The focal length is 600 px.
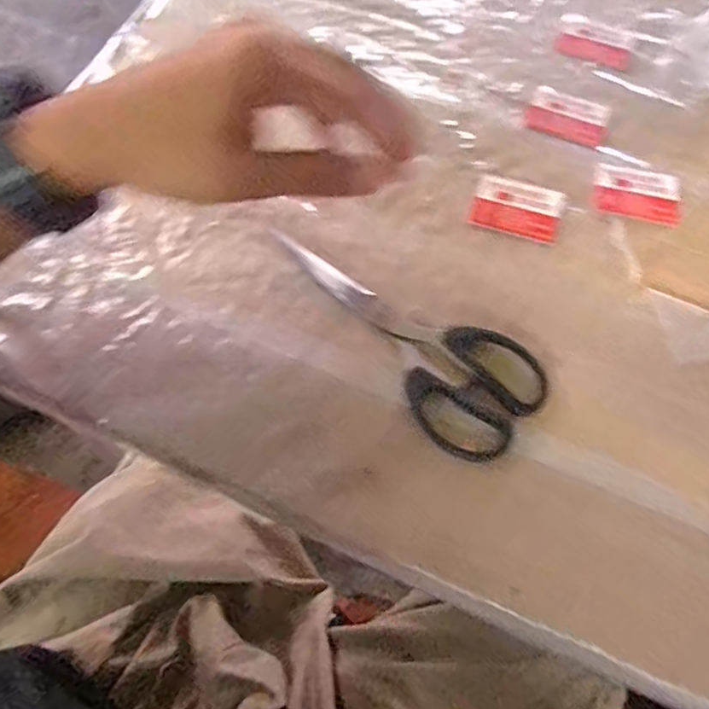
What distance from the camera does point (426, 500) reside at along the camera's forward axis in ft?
0.976

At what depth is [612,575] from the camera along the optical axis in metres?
0.279

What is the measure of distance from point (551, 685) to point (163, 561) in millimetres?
306

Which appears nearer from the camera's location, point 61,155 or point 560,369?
point 61,155

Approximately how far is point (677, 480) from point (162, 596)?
0.386 metres

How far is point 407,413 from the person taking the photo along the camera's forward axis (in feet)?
1.032

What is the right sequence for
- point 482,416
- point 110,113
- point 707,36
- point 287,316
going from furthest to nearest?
point 707,36 → point 287,316 → point 482,416 → point 110,113

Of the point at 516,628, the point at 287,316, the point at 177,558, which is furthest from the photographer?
the point at 177,558

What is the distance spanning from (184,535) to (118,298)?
0.762 feet

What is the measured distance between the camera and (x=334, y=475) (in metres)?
0.306

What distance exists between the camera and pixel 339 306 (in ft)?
1.139

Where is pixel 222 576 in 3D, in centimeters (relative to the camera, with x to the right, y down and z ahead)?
(-10.4, 17.8, 50.2)

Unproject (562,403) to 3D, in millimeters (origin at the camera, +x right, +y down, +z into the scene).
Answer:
(110, 26, 308)

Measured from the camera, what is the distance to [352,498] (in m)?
0.301

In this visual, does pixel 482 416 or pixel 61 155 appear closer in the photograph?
pixel 61 155

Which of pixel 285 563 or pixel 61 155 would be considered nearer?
pixel 61 155

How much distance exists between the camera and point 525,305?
0.335m

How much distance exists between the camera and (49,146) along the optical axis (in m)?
0.250

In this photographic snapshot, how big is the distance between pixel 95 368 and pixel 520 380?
0.228m

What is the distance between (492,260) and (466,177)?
6.2 cm

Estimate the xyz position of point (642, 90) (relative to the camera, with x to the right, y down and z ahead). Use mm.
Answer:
(198, -180, 391)

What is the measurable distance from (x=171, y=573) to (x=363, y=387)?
10.69 inches

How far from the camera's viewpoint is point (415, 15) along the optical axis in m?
0.427
